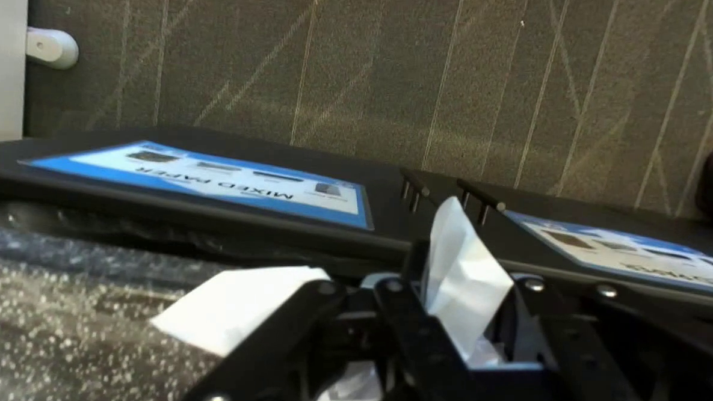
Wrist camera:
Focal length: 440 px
closer to camera: the point at (563, 283) or the point at (231, 131)?
=> point at (563, 283)
Which is closer: the point at (169, 345), the point at (706, 218)?
=> point at (169, 345)
Estimate the distance that separates the point at (288, 99) and the point at (563, 283). In millimeters, please. Roughly is fine. Leave out the unit.
=> 741
From where the camera stands, is the point at (10, 26) or the point at (121, 224) closer?
=> point at (121, 224)
the point at (288, 99) further than 2000 mm from cam
Answer yes or no.
=> No.
